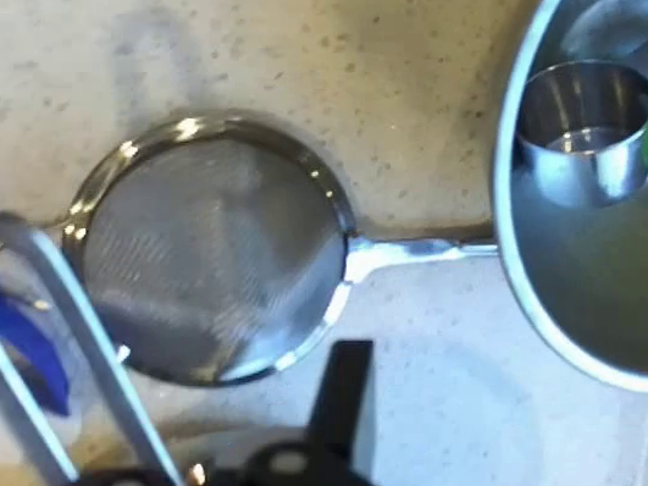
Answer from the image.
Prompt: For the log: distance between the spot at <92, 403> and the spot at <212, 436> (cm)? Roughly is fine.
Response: Just about 5 cm.

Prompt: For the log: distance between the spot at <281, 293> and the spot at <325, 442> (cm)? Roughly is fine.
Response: Just about 22 cm.

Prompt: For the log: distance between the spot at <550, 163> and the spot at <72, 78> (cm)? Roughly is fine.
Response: Just about 17 cm.

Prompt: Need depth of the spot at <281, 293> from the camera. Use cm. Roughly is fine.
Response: About 34 cm.

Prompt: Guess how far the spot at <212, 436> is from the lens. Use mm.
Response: Estimated at 359 mm.

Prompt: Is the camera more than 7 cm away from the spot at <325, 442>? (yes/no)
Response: yes

